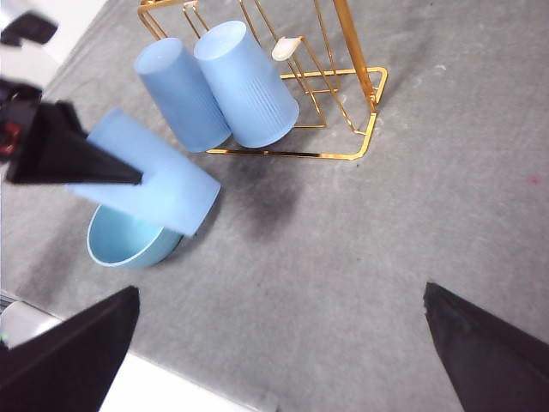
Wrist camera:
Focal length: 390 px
<question>Is the strip of image to the left of the bowl at (x=123, y=240) narrower than the strip to its right?</question>
<answer>yes</answer>
<question>Swinging the camera left or right would put the bowl at (x=123, y=240) closer to the centre of view. Which is it?</question>
<answer>left</answer>
